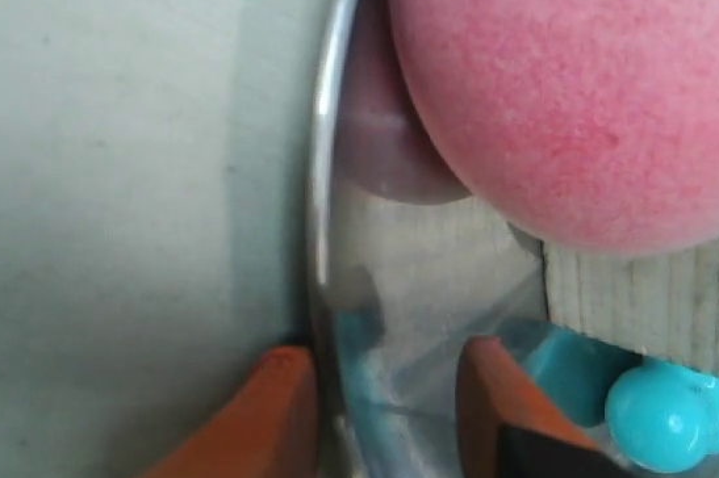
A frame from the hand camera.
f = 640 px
how far is the pink ball near [611, 71] off the gripper centerline, left or right?
A. left: 3 cm B. right: 3 cm
B. right: 3 cm
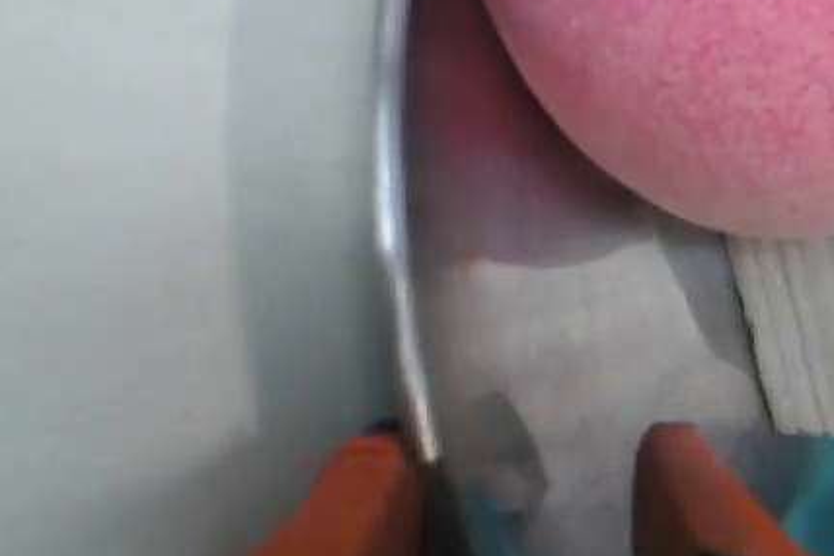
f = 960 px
how far is the pink ball near [782, 8] off the gripper centerline, left or right?
A. left: 2 cm B. right: 2 cm
B. right: 2 cm
